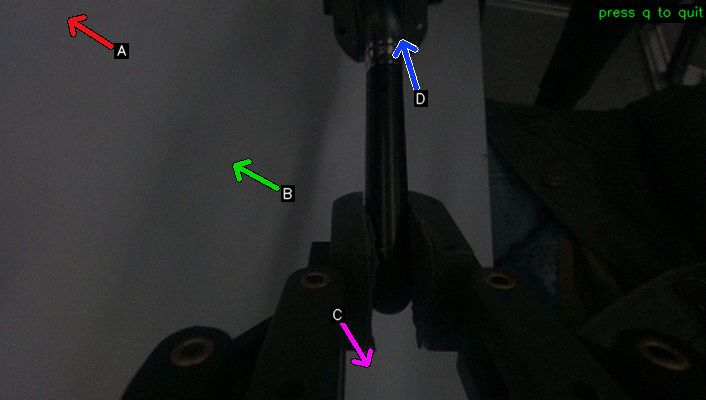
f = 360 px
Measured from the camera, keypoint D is 11cm away.
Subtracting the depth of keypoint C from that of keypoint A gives 8cm.
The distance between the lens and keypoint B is 20cm.
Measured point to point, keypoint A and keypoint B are 16cm apart.
